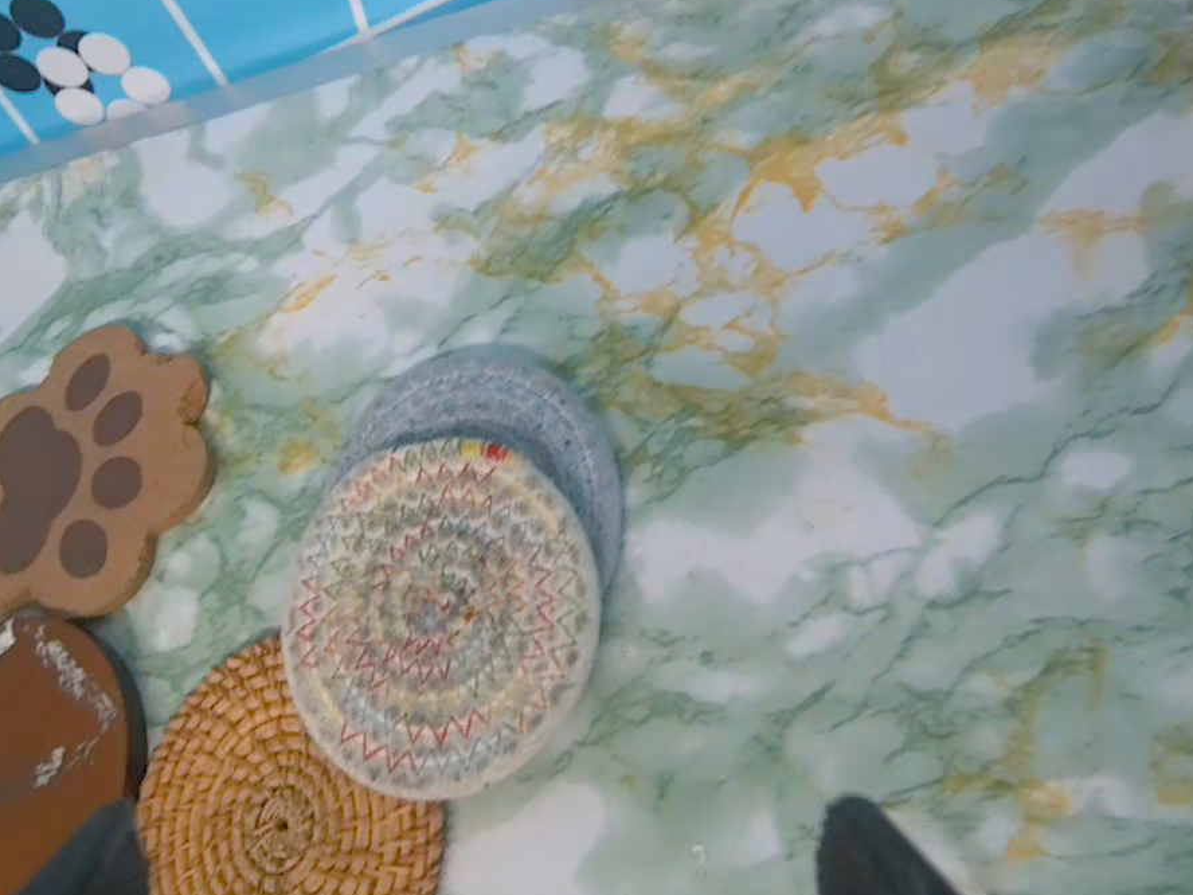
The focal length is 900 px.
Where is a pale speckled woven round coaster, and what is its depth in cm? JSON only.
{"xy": [446, 600], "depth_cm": 28.7}
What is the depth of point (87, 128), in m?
0.502
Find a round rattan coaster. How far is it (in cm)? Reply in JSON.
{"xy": [293, 868], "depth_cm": 27.4}
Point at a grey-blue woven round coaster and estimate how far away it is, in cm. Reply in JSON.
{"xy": [481, 393], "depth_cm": 32.2}
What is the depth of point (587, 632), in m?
0.265
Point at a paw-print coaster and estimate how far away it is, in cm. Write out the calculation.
Pixel: (87, 465)
Edge pixels: (79, 617), (83, 336)
Span in pixels = √((83 − 79)² + (617 − 336)²) = 281 px
True span ≈ 11.4 cm
Depth = focal length × true span / span in pixels = 900 × 11.4 / 281 = 36.5 cm
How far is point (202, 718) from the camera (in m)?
0.304
